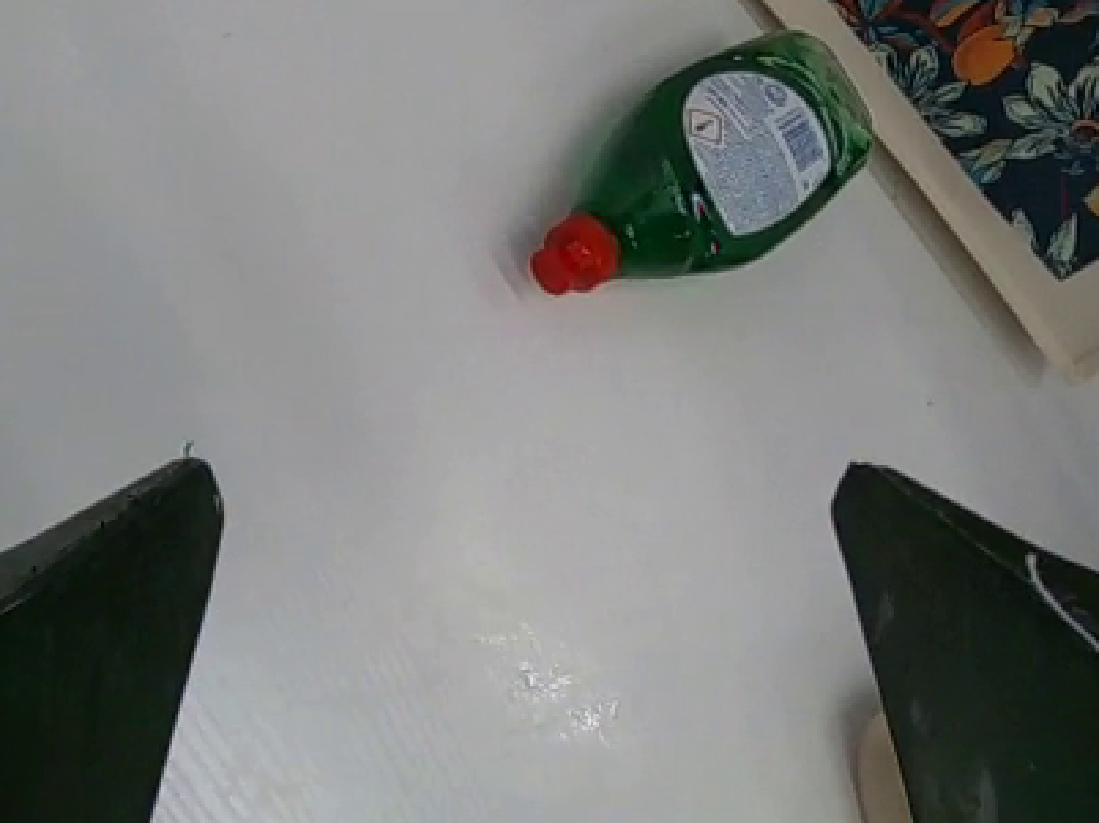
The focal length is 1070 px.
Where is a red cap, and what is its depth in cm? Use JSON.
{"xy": [578, 252], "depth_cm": 42.1}
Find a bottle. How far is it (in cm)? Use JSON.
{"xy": [747, 140], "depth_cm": 47.9}
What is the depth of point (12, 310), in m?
0.33
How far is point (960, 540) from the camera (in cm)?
11.1
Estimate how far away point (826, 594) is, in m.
0.49
